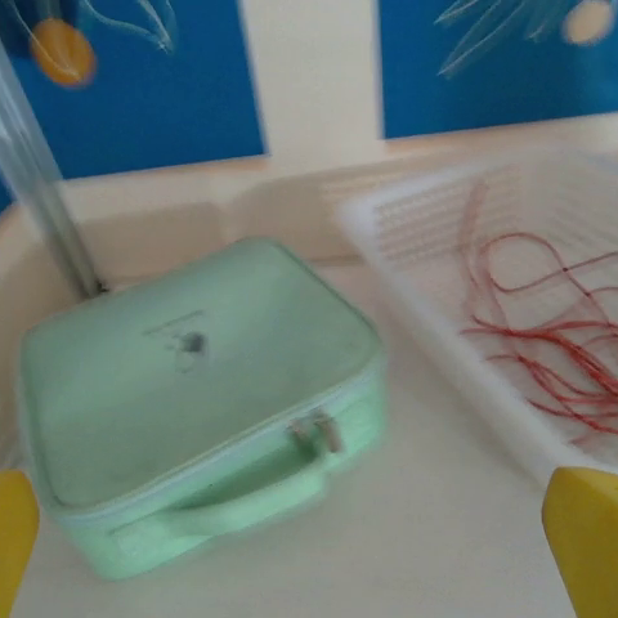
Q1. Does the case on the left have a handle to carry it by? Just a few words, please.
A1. Yes, on its front side.

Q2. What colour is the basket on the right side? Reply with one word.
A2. White

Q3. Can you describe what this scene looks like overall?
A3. A zippered mint-green case with a carry handle sits on a pale surface, next to a white plastic basket holding tangled red cords. Behind them are blue panels with pale streaks and round shapes on them, and a shiny pole-like object stands at the left. The picture is somewhat blurry, with yellow gripper tips showing at the lower left and right edges.

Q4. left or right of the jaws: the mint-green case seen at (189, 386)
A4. Left.

